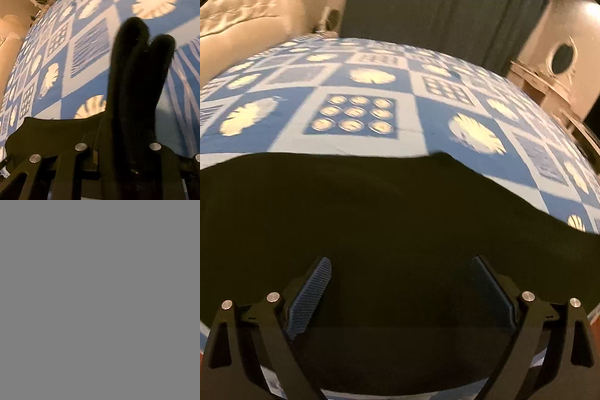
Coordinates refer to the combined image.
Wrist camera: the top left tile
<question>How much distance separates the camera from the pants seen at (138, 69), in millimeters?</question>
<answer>109 millimeters</answer>
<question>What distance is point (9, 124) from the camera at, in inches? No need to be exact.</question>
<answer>33 inches</answer>
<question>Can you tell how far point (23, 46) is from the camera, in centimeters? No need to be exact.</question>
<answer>149 centimeters</answer>
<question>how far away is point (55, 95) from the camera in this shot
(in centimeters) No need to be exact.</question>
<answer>45 centimeters</answer>
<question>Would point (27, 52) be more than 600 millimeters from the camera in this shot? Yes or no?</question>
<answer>Yes</answer>
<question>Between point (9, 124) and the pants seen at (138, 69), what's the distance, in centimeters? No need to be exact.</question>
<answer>96 centimeters</answer>
